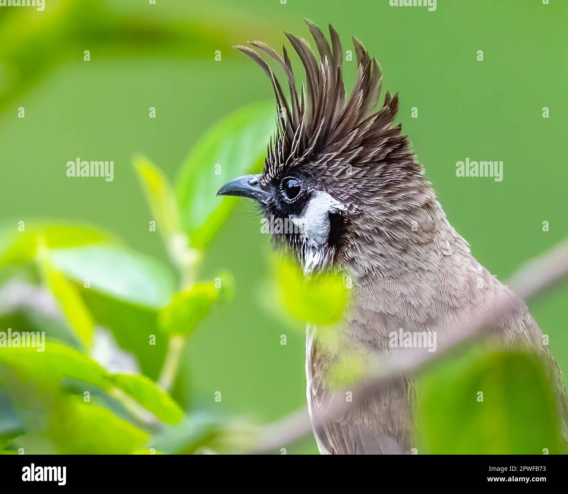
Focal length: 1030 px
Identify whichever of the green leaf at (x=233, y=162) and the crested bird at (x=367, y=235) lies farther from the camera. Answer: crested bird
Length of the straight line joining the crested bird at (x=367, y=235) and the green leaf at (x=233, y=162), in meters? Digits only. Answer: 0.060
